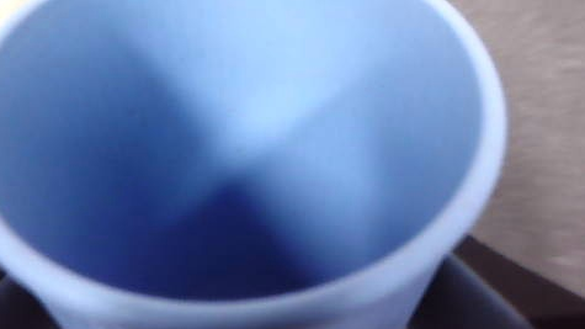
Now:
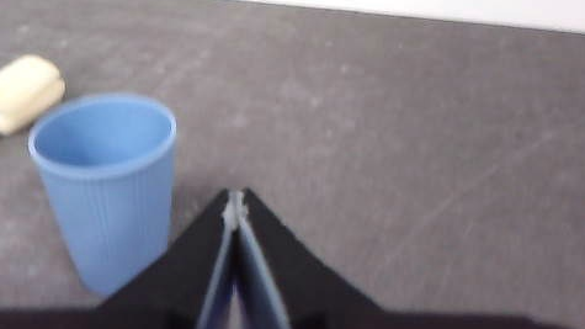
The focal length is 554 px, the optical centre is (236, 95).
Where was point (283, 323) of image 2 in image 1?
on the gripper
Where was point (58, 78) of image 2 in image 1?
out of view
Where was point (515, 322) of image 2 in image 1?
on the gripper
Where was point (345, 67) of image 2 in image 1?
out of view
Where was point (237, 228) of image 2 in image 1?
on the gripper
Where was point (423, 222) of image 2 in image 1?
out of view
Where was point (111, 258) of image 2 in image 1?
out of view
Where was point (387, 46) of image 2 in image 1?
out of view
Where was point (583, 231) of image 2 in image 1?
out of view
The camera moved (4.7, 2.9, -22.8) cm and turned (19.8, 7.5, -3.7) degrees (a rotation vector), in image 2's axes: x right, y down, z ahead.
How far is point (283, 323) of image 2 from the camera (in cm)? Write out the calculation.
Match in image 1: it moves with the camera, so can't triangulate
Depth by eye ≈ 6.7 cm
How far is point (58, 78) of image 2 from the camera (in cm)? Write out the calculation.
Match in image 1: out of view, so can't triangulate
Depth by eye ≈ 53.4 cm
